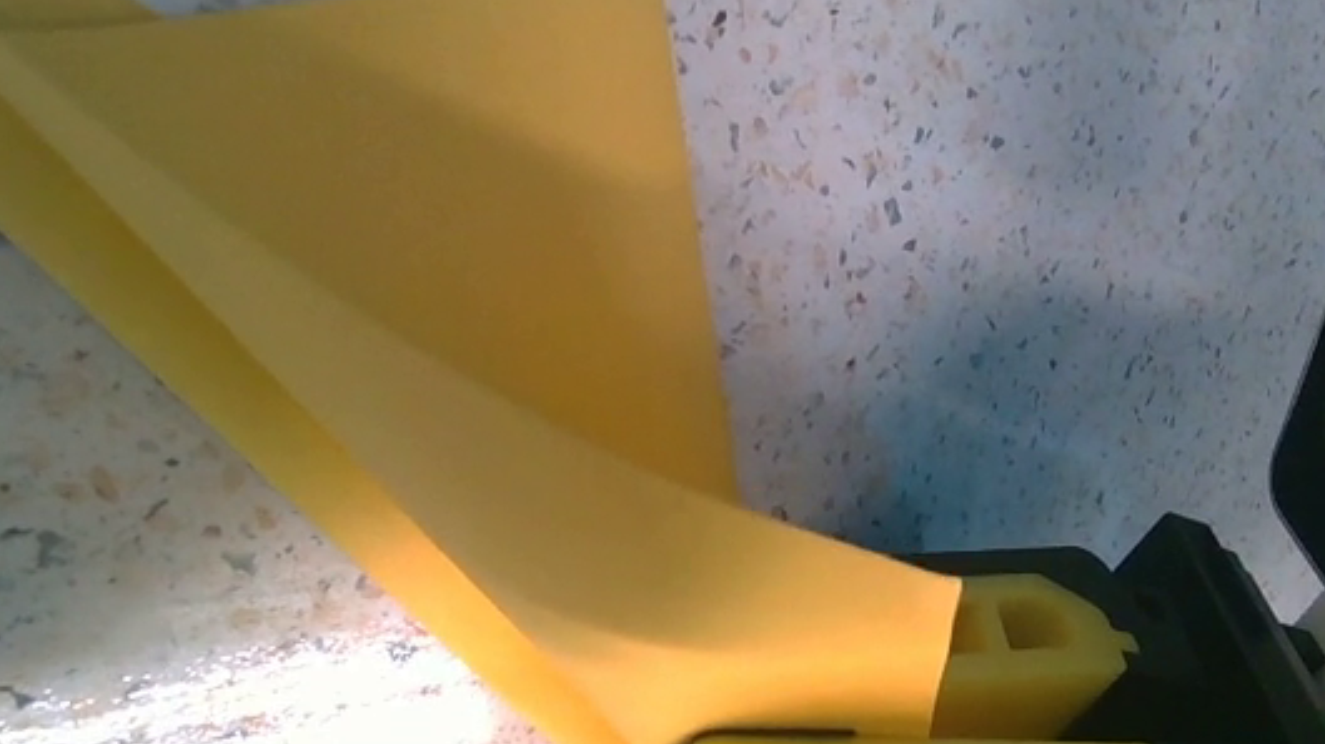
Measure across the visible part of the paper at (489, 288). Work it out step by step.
Actual size ≈ 6.6 cm
Opposite edges: (294, 497), (672, 93)
Size in the image = √((672 − 294)² + (497 − 93)²) = 553 px
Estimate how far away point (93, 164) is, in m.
0.08
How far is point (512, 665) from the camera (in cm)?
12.8
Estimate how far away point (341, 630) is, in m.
0.11
